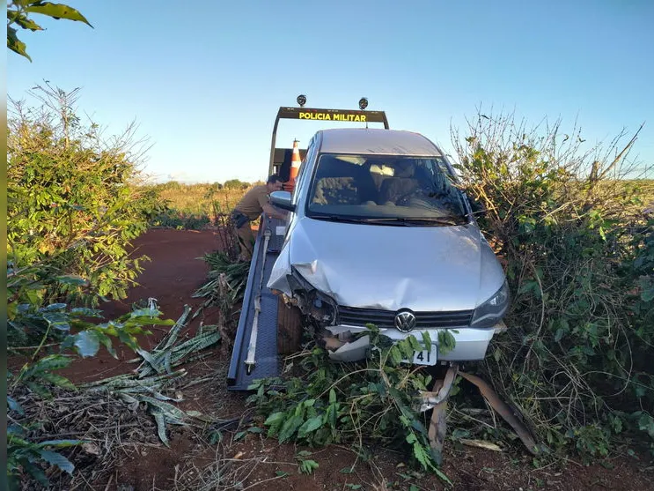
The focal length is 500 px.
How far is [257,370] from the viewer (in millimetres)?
4345

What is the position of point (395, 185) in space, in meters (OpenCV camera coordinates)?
(0.70, -0.61, 5.06)

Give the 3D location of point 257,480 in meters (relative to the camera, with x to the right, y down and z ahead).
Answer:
(-0.44, 1.50, 3.18)

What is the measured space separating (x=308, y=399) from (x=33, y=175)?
462cm

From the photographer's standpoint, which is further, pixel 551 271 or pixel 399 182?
pixel 399 182

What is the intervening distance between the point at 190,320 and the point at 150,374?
4.93 ft

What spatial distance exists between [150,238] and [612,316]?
10.5 metres

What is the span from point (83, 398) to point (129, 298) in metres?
3.53

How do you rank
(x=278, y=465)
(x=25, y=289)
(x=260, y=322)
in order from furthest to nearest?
(x=260, y=322), (x=278, y=465), (x=25, y=289)

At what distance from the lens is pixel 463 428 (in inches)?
147

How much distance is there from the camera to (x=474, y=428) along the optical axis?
147 inches

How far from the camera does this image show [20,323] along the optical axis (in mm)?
1635

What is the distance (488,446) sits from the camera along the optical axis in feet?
11.7

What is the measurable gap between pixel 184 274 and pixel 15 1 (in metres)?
7.35

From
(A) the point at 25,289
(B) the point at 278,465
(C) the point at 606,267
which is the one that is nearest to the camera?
(A) the point at 25,289

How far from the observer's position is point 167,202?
9.51 metres

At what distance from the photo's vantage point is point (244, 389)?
13.6ft

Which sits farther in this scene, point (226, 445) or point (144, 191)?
point (144, 191)

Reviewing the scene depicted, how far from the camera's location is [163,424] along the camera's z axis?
3.77 m

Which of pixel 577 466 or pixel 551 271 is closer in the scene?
pixel 577 466

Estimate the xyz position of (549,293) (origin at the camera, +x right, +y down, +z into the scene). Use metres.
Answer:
(1.84, 0.39, 4.07)

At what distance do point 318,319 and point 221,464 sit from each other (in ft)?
3.90

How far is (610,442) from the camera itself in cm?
360
